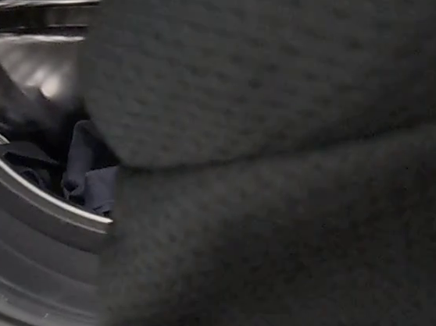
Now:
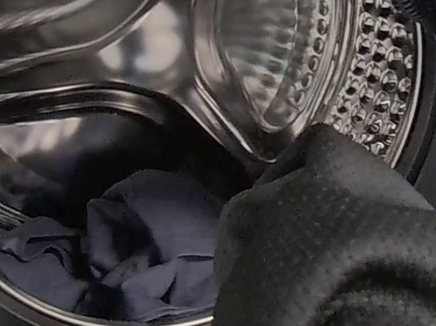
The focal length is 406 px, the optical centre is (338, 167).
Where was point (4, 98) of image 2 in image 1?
[14, 5]
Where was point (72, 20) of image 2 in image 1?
out of view
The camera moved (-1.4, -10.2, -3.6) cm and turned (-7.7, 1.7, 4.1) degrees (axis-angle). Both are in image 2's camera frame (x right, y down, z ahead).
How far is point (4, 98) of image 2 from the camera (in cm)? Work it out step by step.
Same point in image 1: (14, 5)
Lens distortion: too large to triangulate
Depth ~ 30.8 cm
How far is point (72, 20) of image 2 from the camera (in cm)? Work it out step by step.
Same point in image 1: out of view, so can't triangulate
Depth ~ 30.4 cm
